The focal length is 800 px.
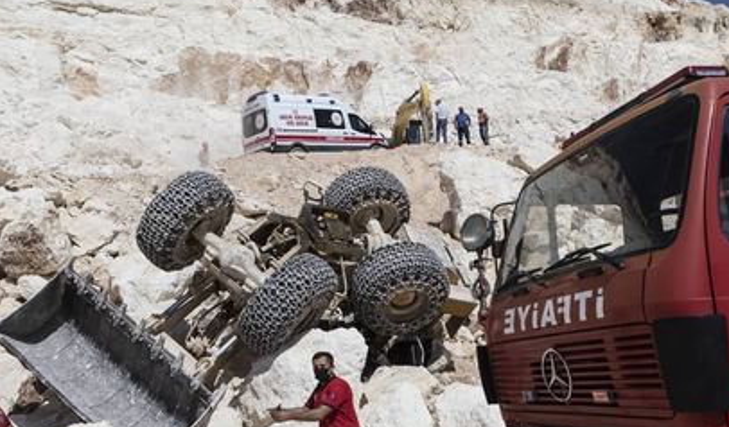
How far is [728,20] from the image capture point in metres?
42.2

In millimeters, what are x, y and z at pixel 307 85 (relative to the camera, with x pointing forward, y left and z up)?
(29690, 2077, 4713)

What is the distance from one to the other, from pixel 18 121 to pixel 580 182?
1962 cm

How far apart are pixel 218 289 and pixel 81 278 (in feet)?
4.28

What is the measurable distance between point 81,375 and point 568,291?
15.2 ft

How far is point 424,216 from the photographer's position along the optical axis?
577 inches

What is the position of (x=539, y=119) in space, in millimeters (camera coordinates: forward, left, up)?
(30120, -6561, 3524)

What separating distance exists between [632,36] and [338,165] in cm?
2696

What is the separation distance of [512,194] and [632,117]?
928 cm

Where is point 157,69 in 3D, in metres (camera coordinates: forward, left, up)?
(26.86, 6.88, 4.79)

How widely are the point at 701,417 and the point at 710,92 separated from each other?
130cm

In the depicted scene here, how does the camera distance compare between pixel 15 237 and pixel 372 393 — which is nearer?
pixel 372 393

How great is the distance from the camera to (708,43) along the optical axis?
4027 centimetres

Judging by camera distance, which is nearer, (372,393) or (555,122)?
(372,393)

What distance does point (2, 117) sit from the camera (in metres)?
20.7

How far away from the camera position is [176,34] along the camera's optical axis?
1121 inches

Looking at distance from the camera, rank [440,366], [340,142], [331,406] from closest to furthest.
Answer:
1. [331,406]
2. [440,366]
3. [340,142]

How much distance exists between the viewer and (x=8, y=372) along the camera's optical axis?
705 cm

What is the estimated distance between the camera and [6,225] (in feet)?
29.0

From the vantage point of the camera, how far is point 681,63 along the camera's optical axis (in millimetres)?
37742

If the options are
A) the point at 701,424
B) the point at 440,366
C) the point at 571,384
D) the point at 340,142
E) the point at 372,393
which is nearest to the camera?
the point at 701,424

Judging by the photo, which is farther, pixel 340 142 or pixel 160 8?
pixel 160 8

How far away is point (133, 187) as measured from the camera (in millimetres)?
13894
